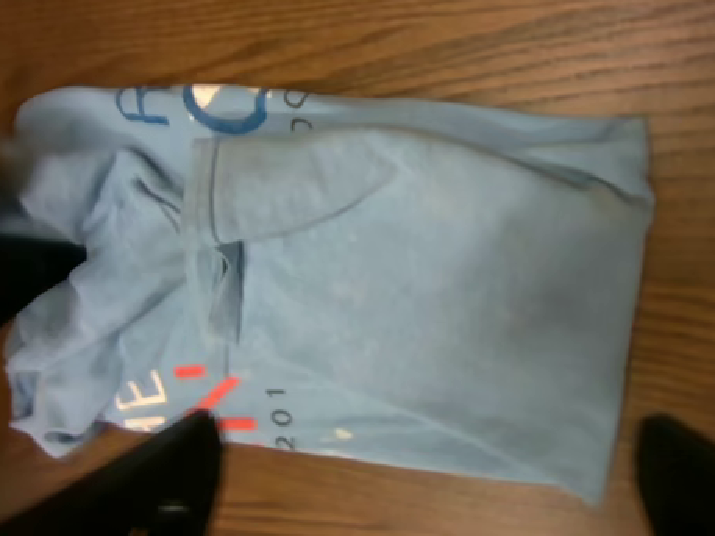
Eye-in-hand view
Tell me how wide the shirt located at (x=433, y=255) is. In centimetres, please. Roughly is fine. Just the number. 21
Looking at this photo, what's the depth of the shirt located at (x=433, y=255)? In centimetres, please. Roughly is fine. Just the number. 26
